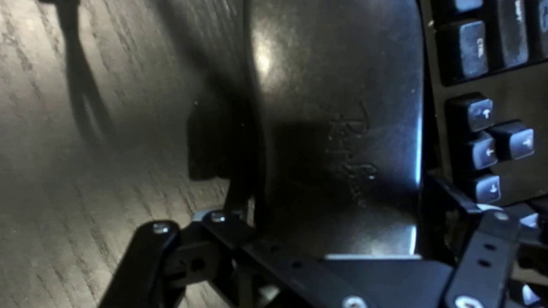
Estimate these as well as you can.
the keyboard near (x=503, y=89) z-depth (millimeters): 155
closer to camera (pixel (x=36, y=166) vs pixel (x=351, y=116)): pixel (x=351, y=116)
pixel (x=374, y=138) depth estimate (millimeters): 126
